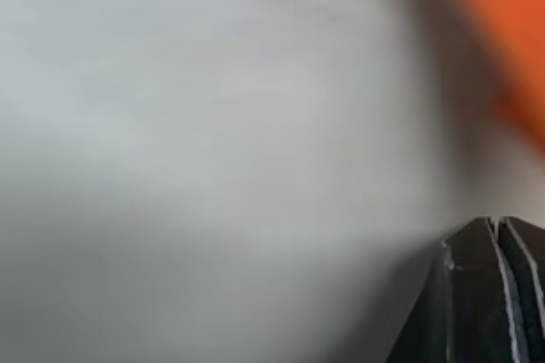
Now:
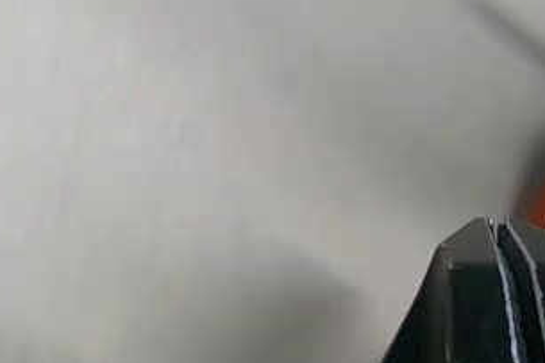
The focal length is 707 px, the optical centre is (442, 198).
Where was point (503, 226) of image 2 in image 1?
on the gripper
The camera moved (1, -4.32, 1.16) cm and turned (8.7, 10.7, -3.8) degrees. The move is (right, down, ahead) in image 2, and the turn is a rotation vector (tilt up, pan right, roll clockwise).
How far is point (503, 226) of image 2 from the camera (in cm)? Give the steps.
In image 1: it moves with the camera, so can't triangulate
Estimated depth ≈ 8.5 cm
